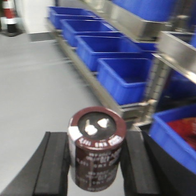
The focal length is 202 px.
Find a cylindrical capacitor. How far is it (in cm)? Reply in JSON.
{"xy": [96, 149], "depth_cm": 10.4}
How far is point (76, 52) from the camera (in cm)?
187.9
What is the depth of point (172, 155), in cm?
91.2
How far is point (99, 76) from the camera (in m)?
1.508
